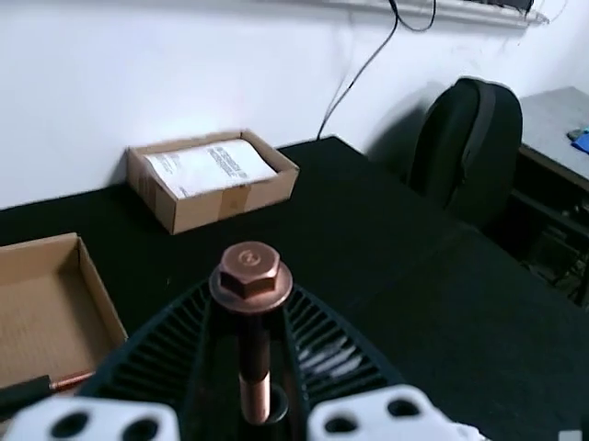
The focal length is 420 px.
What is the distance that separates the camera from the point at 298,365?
8.9 centimetres

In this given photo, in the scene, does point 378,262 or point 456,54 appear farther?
point 456,54

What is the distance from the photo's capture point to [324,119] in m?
0.75

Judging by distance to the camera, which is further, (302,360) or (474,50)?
(474,50)

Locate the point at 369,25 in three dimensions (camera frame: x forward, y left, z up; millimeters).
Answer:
(673, -136, 302)

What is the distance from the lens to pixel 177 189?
1.506ft

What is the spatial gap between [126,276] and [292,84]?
37.1 centimetres

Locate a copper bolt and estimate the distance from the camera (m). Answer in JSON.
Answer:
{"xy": [250, 276], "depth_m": 0.108}

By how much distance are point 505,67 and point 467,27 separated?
375 millimetres

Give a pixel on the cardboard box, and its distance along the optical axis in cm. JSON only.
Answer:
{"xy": [51, 318], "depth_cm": 34.2}

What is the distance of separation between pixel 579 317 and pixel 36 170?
67.5 cm

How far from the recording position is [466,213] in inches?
41.25

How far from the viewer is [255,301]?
10.9 cm

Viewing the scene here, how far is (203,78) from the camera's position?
0.50 meters

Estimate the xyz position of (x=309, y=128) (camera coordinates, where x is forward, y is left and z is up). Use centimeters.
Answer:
(72.1, -4.3, 14.8)

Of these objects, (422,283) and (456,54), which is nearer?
(422,283)

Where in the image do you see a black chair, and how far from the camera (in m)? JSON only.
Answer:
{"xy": [466, 148], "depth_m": 0.959}

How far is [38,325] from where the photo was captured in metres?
0.33

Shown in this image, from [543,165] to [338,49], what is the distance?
2.822ft

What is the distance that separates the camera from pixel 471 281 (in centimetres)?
55.1
